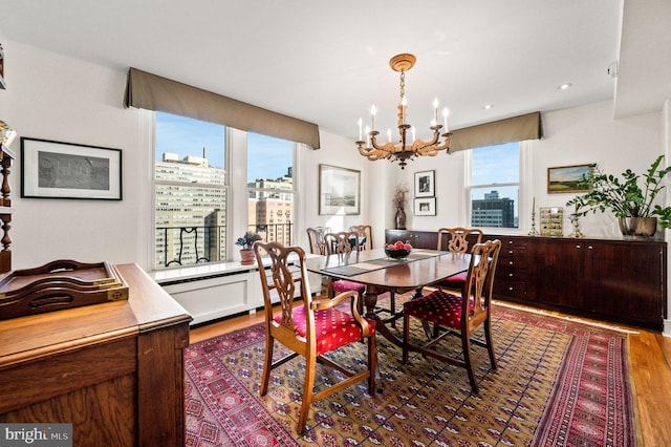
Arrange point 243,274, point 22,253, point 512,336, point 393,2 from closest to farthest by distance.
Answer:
point 393,2 → point 22,253 → point 512,336 → point 243,274

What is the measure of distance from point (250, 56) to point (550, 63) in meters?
2.64

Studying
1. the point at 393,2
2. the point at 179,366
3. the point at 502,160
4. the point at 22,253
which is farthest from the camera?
the point at 502,160

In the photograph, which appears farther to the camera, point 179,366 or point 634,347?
point 634,347

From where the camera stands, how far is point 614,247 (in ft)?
10.2

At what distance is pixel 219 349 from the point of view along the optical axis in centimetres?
251

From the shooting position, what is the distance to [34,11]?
194 cm

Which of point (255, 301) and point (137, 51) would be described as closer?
point (137, 51)

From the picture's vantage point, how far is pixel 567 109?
3.67m

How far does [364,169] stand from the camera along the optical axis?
5.40m

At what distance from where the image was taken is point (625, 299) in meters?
3.05

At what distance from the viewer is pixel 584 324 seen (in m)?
3.09

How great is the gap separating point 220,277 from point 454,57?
308 centimetres

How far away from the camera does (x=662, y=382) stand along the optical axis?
2.03 m

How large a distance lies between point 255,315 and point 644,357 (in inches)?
143

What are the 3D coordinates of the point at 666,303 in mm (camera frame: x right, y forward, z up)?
(3280, 2875, -795)

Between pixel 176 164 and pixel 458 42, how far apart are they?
2984 millimetres

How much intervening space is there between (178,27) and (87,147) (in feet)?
4.53

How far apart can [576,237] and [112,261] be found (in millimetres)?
4991

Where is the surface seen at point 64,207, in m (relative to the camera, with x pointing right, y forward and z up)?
(-2.33, 2.50, 0.14)

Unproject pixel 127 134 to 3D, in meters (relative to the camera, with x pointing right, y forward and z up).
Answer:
(-2.01, 2.79, 0.85)

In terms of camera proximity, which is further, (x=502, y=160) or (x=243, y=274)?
(x=502, y=160)

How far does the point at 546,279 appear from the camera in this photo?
11.6ft
